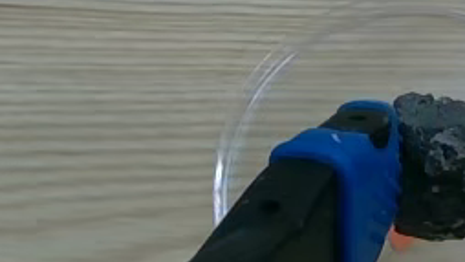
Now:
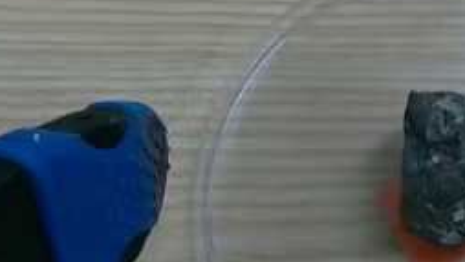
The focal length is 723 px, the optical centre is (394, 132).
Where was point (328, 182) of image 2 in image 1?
hidden
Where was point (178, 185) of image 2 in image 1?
[201, 176]
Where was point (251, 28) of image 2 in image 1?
[261, 53]
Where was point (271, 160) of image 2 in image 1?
hidden
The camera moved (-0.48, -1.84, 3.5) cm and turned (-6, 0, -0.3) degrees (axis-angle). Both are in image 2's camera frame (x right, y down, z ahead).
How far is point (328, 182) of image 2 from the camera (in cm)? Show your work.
In image 1: hidden, so can't triangulate
Depth ≈ 14.1 cm
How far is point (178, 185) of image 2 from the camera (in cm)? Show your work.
In image 1: (201, 176)
Lens distortion: small
Corrected for the turn = (201, 176) rotated by (6, 0, 0.3) degrees = (201, 99)
Shift in y = 99 − 185 = -86 px
Pixels from centre = 99 − 132 = -33 px
Depth = (focal length × move down − pixels from centre × move ahead) ÷ shift = (723 × (-1.84) − (-33) × 3.5) ÷ (-86) = (-1330.32 − (-115.5)) ÷ (-86) = -1214.82 ÷ (-86) = 14.1 cm
